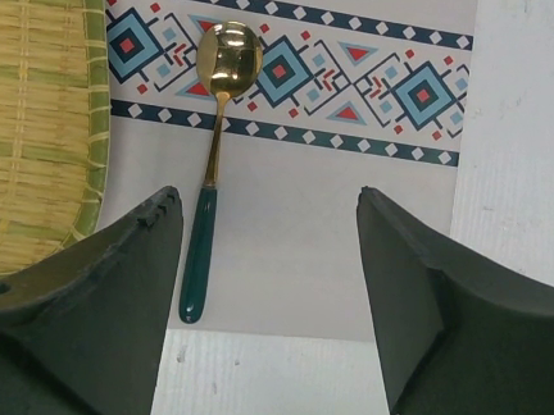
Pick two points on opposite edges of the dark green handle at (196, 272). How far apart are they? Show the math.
True size ≈ 8.6 cm
Endpoints: (188, 323), (212, 185)
Apparent size = √((212 - 188)² + (323 - 185)²) = 140 px
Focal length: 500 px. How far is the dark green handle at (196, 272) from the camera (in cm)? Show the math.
Depth = focal length × true size / apparent size = 500 × 8.6 / 140 = 30.7 cm
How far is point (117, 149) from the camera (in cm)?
30.7
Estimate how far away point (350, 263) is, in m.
0.327
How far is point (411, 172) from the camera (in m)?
0.331
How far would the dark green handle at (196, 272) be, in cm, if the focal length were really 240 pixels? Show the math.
Depth = focal length × true size / apparent size = 240 × 8.6 / 140 = 14.7 cm
